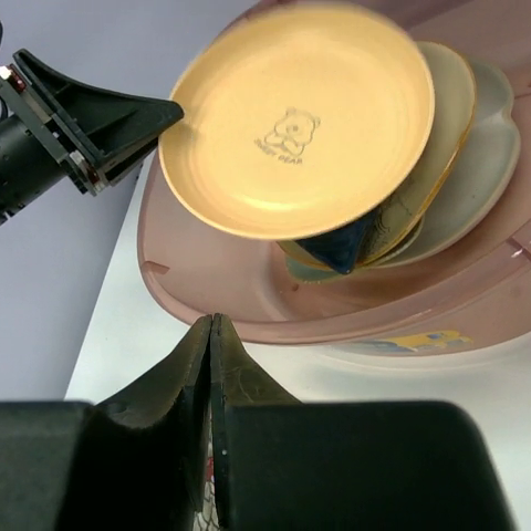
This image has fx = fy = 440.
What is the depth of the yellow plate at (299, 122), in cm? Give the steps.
Real span ≈ 18.7 cm
Edge pixels: (165, 174), (428, 69)
Span in pixels = √((428 - 165)² + (174 - 69)²) = 283 px
Distance from the camera = focal length · real span / span in pixels = 440 · 18.7 / 283 = 29.1 cm
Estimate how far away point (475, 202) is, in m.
0.326
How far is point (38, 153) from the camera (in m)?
0.284
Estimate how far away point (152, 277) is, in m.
0.383
